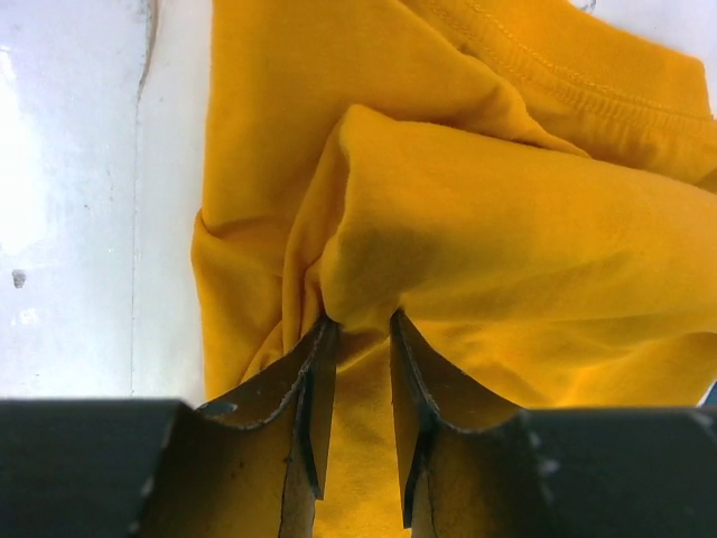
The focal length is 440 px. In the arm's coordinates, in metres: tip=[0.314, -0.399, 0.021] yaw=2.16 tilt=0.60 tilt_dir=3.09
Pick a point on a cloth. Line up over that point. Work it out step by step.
Cloth: pixel (489, 167)
Spot straight below the gripper: (360, 325)
Offset right in the picture ≈ 0.032 m
Offset up in the picture ≈ 0.053 m
Picture right, in the arm's axes = (cos(yaw), sin(yaw)) = (cos(2.16), sin(2.16)) = (-0.556, 0.831)
Picture up, in the arm's axes = (-sin(yaw), cos(yaw)) = (-0.831, -0.556)
Move = offset right × picture right + offset up × picture up = 0.032 × (-0.556, 0.831) + 0.053 × (-0.831, -0.556) = (-0.062, -0.003) m
Target = tip + move = (0.314, -0.399) + (-0.062, -0.003) = (0.252, -0.402) m
Length of the move = √((-0.062)² + (-0.003)²) = 0.062 m
Already lined up (within 0.02 m)? 0.062 ≥ 0.02, so no
